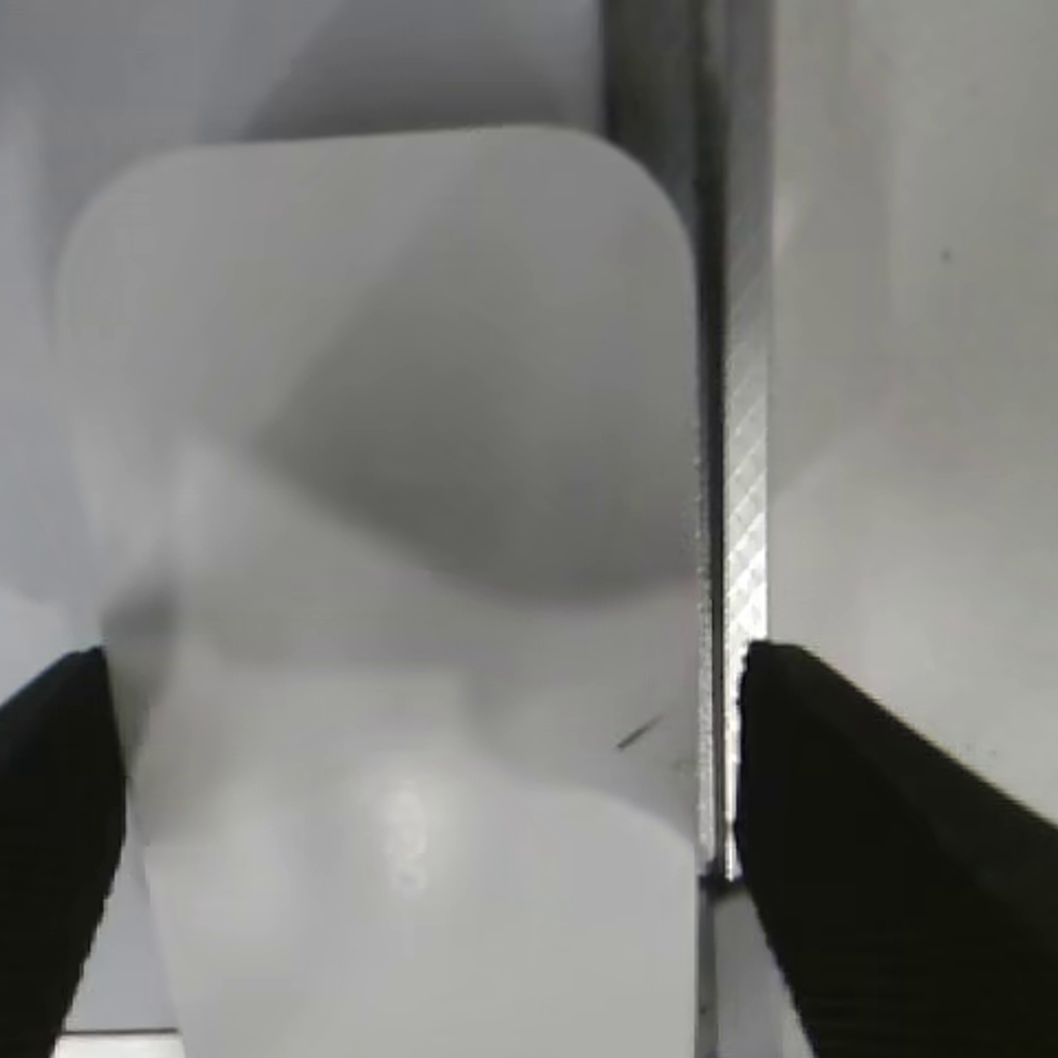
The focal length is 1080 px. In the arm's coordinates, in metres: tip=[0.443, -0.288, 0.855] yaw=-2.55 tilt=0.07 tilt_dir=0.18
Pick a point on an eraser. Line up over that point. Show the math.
Eraser: pixel (391, 554)
Where the gripper would land: (426, 715)
Gap right in the image: about -0.003 m
Gap up in the image: about 0.024 m
Image right, in the arm's axes = (cos(yaw), sin(yaw)) = (cos(-2.55), sin(-2.55)) = (-0.830, -0.558)
Image up, in the arm's axes = (-sin(yaw), cos(yaw)) = (0.558, -0.830)
Move = gap right * image right + gap up * image up = -0.003 * (-0.830, -0.558) + 0.024 * (0.558, -0.830) = (0.016, -0.018) m
New position = tip + move = (0.443, -0.288) + (0.016, -0.018) = (0.459, -0.306) m
Distance to move = sqrt(0.016^2 + (-0.018)^2) = 0.024 m
Lined up already (within 0.02 m)? 0.024 >= 0.02, so no
